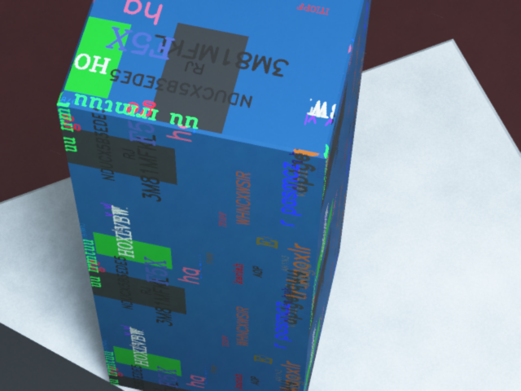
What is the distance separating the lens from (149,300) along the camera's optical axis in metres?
0.52

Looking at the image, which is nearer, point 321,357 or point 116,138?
point 116,138

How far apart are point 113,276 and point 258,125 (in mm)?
112

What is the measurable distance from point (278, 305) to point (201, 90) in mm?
102

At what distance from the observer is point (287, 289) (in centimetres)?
48.4

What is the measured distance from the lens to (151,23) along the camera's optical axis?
0.43 metres

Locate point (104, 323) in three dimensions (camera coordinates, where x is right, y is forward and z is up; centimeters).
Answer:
(-5.4, 54.0, -4.4)

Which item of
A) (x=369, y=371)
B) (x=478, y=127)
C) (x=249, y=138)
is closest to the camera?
(x=249, y=138)

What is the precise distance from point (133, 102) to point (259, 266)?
0.08 meters

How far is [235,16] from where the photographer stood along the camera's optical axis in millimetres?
430

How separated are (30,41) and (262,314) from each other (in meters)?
1.15

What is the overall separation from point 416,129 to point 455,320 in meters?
0.09

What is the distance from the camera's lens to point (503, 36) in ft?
5.31

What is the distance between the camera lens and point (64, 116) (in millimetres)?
421

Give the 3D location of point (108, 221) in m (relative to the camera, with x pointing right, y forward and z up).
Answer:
(-0.046, 0.471, -0.008)

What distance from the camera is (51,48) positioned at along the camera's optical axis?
160.6 centimetres

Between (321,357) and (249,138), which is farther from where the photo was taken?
(321,357)

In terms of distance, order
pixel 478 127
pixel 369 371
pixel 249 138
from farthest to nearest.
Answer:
pixel 478 127
pixel 369 371
pixel 249 138

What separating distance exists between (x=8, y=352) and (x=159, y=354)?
0.07 m

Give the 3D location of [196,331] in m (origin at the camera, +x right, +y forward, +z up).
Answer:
(-0.022, 0.528, -0.046)

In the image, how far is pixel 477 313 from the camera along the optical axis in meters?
0.61

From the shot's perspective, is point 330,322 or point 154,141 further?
point 330,322

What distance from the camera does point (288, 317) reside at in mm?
501
